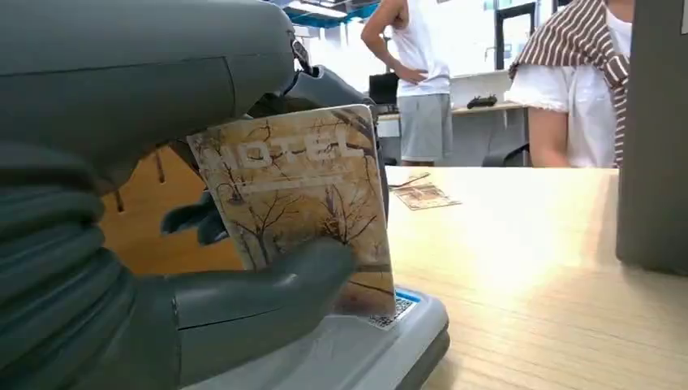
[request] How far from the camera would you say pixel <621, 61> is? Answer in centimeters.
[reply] 69.9 cm
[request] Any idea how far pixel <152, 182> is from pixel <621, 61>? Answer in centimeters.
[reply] 87.4 cm
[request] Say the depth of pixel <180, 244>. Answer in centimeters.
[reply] 21.0 cm
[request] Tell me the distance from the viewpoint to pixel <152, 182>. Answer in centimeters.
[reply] 19.6 cm
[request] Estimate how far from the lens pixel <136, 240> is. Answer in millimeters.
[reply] 192 mm
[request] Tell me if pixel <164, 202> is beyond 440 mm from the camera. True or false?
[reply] false
